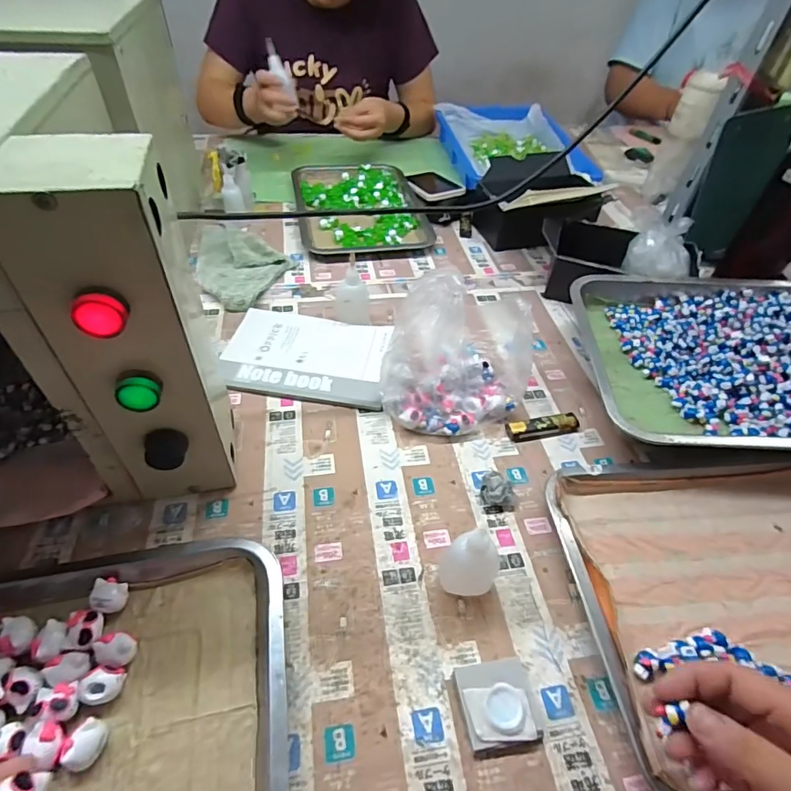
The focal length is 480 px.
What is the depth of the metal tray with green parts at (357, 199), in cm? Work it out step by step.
Opposite edges: (298, 225), (431, 225)
True span ≈ 23.3 cm
Apparent span = 431 − 298 = 133 px
Distance = focal length × true span ÷ apparent span = 480 × 23.3 ÷ 133 = 84.1 cm
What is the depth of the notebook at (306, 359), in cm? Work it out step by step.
Opposite edges: (219, 355), (380, 378)
True span ≈ 19.4 cm
Apparent span = √((380 − 219)² + (378 − 355)²) = 163 px
Distance = focal length × true span ÷ apparent span = 480 × 19.4 ÷ 163 = 57.1 cm
